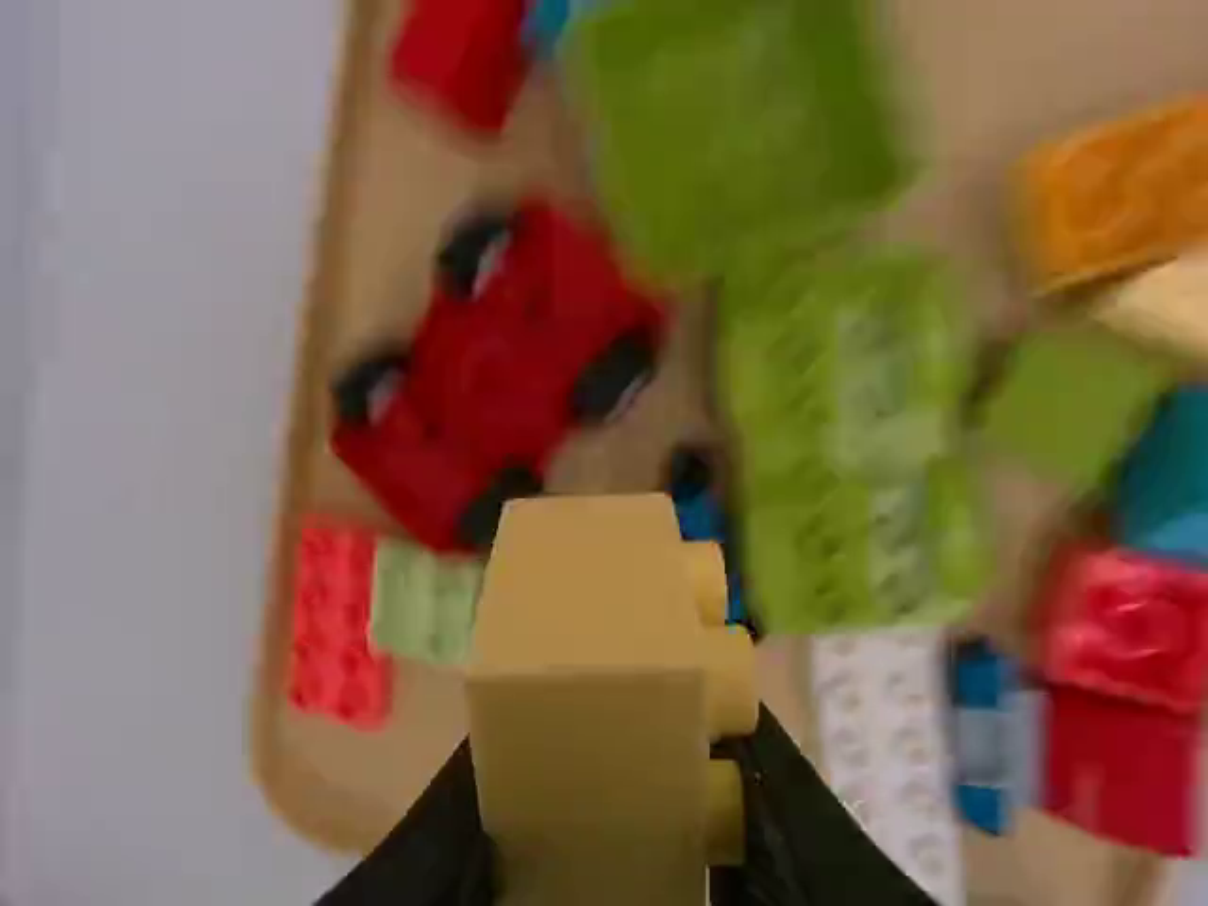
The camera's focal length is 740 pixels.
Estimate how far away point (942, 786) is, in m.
0.193
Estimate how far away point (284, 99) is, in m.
0.226
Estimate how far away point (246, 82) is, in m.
0.228
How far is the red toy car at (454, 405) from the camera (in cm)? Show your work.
Physical size ~ 9.4 cm
Edges: (371, 490), (607, 250)
Size in pixels = sqrt((607 - 371)**2 + (490 - 250)**2) = 337 px
Distance = focal length * physical size / size in pixels = 740 * 9.4 / 337 = 20.6 cm
